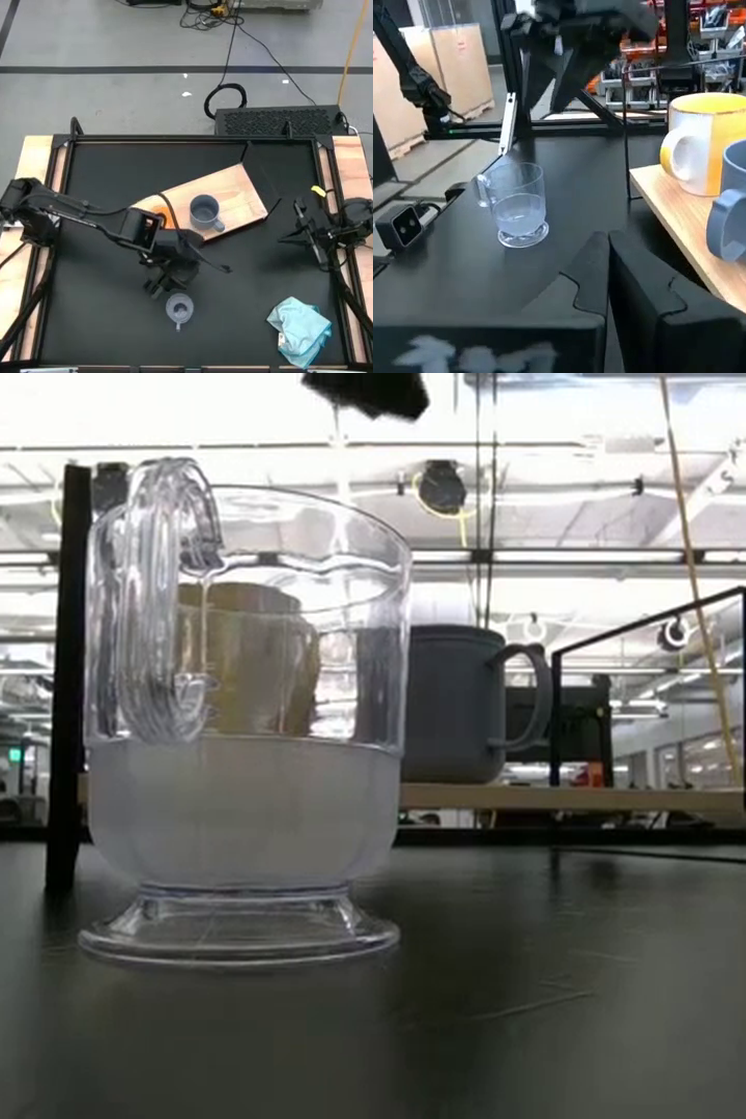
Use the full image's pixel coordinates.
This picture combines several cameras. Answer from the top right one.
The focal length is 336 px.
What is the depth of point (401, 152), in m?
3.162
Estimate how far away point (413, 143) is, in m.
3.301
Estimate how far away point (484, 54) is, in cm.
367.6
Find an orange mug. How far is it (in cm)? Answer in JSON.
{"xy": [704, 141], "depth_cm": 34.9}
